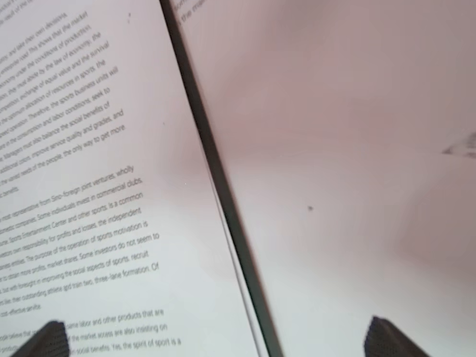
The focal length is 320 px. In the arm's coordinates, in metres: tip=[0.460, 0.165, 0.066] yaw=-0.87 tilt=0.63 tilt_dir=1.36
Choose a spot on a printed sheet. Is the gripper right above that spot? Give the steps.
Printed sheet: at (68, 166)
Where the gripper would land: (256, 282)
Gap right in the image ≈ -0.105 m
Gap up in the image ≈ 0.046 m
Image right, in the arm's axes = (cos(yaw), sin(yaw)) = (cos(-0.87), sin(-0.87)) = (0.645, -0.764)
Image up, in the arm's axes = (-sin(yaw), cos(yaw)) = (0.764, 0.645)
Move = gap right × image right + gap up × image up = -0.105 × (0.645, -0.764) + 0.046 × (0.764, 0.645) = (-0.033, 0.110) m
New position = tip + move = (0.460, 0.165) + (-0.033, 0.110) = (0.427, 0.275) m
Distance to move = √((-0.033)² + 0.110²) = 0.115 m
Lined up (within 0.02 m)? 0.115 ≥ 0.02, so no
